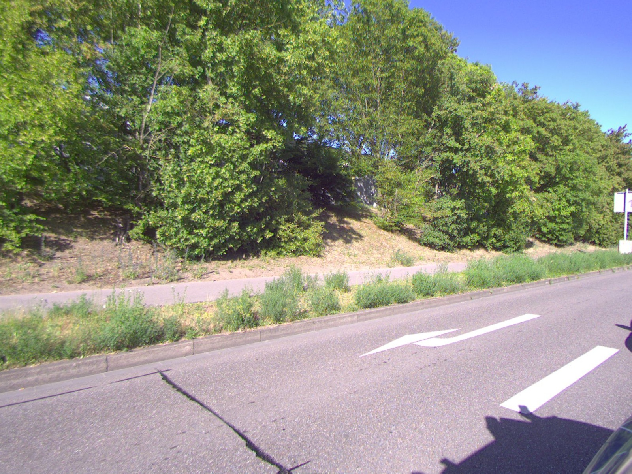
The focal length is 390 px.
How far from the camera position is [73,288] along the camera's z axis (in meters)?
7.79

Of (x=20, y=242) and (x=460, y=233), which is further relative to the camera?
(x=460, y=233)

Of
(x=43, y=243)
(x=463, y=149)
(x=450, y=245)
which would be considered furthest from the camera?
(x=450, y=245)

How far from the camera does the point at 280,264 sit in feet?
37.8

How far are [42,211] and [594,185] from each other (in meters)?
30.9

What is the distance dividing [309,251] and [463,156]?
787cm

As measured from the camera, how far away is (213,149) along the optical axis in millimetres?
10030

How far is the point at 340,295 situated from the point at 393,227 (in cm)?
1097

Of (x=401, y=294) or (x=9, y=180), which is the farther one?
(x=9, y=180)

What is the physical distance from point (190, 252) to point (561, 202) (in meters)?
25.8

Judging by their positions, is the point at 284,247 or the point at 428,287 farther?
the point at 284,247

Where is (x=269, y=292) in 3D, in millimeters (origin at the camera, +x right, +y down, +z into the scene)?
(-822, 953, 7004)

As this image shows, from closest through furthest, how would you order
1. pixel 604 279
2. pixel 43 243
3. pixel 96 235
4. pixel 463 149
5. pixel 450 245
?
pixel 43 243, pixel 96 235, pixel 604 279, pixel 463 149, pixel 450 245

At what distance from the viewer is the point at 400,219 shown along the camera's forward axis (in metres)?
18.4

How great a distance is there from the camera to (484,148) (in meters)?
16.5

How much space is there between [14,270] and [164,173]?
3846 millimetres

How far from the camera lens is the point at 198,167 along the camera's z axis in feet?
34.3

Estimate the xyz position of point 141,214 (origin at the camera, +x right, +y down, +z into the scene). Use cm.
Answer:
(-477, -60, 1072)

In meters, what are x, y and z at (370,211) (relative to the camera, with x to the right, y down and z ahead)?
(2.86, -1.28, 20.63)

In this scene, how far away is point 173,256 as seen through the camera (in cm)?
915

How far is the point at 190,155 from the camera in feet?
34.6

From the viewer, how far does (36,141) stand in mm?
7867

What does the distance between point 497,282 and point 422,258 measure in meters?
5.22
